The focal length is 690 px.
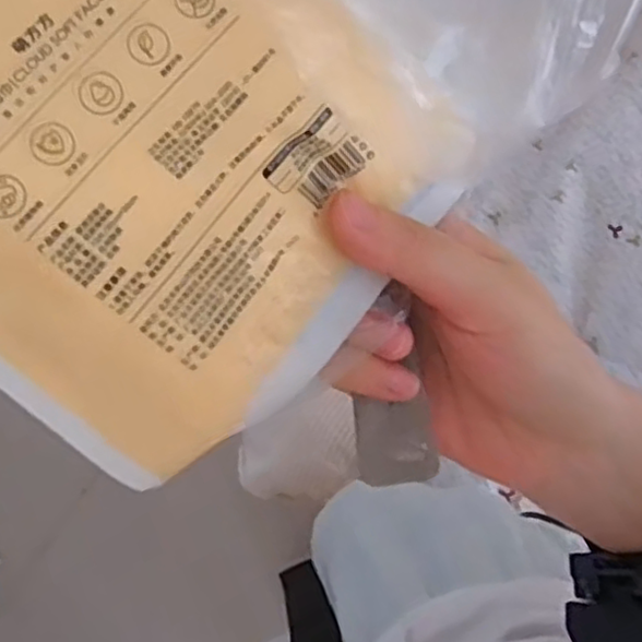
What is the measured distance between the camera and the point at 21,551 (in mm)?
1242

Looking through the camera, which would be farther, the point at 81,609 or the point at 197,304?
the point at 81,609

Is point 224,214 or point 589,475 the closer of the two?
point 224,214

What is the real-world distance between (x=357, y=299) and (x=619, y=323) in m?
0.714

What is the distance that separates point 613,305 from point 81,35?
0.787m

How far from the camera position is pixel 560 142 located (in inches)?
34.89

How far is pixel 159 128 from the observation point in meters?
0.166

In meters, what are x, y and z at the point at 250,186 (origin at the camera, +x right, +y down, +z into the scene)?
(-0.019, -0.037, 0.179)

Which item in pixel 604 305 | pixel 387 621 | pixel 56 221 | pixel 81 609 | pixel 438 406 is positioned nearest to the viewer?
pixel 56 221

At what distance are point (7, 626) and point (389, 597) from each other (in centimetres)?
97.9

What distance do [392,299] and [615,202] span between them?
73.6 centimetres

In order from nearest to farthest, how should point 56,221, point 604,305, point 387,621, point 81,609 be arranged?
point 56,221, point 387,621, point 604,305, point 81,609

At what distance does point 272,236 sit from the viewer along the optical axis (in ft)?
0.596

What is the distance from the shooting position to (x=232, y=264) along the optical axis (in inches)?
7.02

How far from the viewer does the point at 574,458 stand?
229 mm

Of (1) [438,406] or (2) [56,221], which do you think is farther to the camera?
(1) [438,406]

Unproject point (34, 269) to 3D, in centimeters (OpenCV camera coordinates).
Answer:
(-7.0, -1.4, 16.6)

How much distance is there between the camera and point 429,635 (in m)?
0.420

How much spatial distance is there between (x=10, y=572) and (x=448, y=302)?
4.073 feet

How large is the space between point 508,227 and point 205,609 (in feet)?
2.739

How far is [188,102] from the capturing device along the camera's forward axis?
0.541 feet

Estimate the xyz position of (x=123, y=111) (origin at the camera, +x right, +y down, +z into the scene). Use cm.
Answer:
(-4.9, -5.2, 16.1)

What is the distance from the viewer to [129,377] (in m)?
0.177
